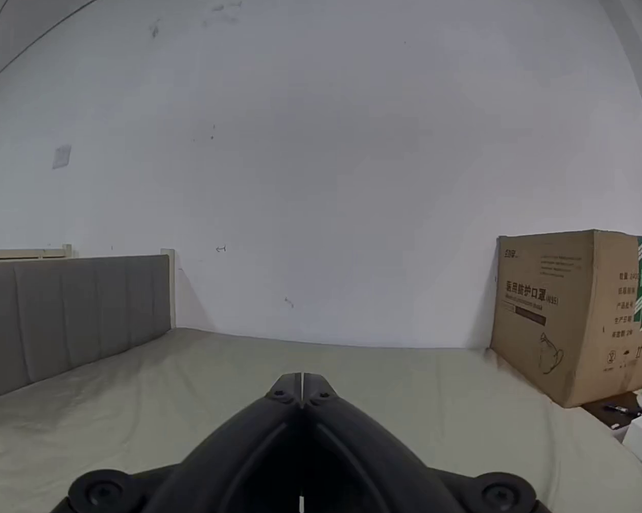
further back: the spot at pixel <476, 390> or the spot at pixel <79, 180>	the spot at pixel <79, 180>
estimated 3D distance, the spot at pixel <453, 377> to the spot at pixel <322, 265>	685 millimeters
the spot at pixel <436, 204> vs the spot at pixel <111, 246> nearer	the spot at pixel <436, 204>
true distance the spot at pixel <436, 204> to the spot at pixel <111, 246>	1691 millimeters
the spot at pixel <453, 377> camera depth	849 millimeters
